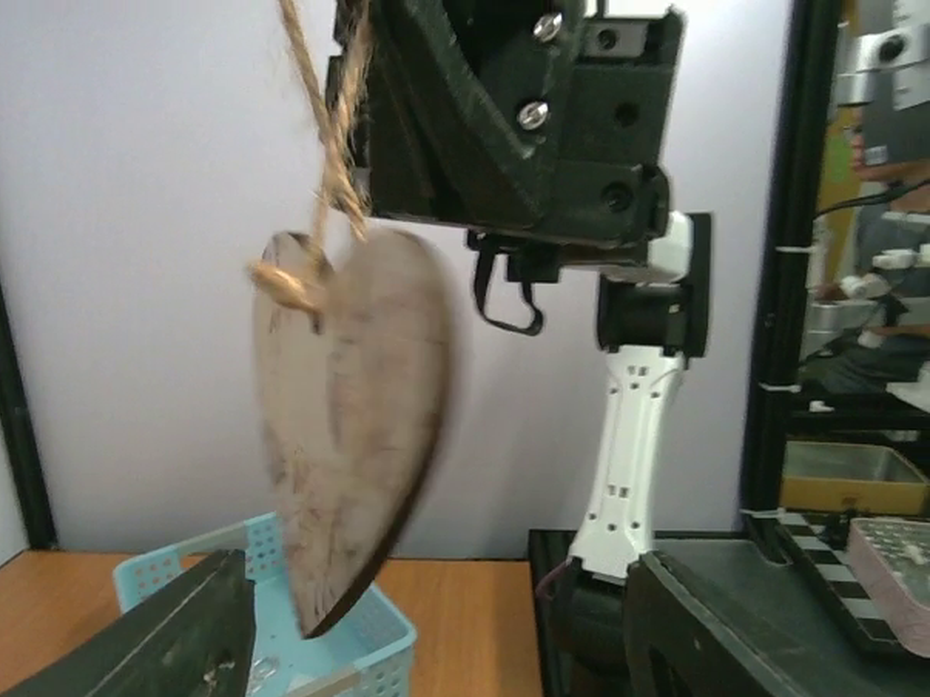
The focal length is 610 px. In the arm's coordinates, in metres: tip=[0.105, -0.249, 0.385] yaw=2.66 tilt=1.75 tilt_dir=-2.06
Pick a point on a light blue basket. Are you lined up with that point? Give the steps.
Light blue basket: pixel (332, 685)
Spot straight below the gripper: below the image
Offset right in the image ≈ -0.096 m
Offset up in the image ≈ 0.312 m
Image right, in the arm's axes = (cos(yaw), sin(yaw)) = (cos(2.66), sin(2.66)) = (-0.886, 0.463)
Image up, in the arm's axes = (-sin(yaw), cos(yaw)) = (-0.463, -0.886)
Move = offset right × image right + offset up × image up = -0.096 × (-0.886, 0.463) + 0.312 × (-0.463, -0.886) = (-0.059, -0.321) m
Goal = tip + move = (0.105, -0.249) + (-0.059, -0.321) = (0.046, -0.570) m
Length of the move = √((-0.059)² + (-0.321)²) = 0.326 m
Lined up (within 0.02 m)? 0.326 ≥ 0.02, so no
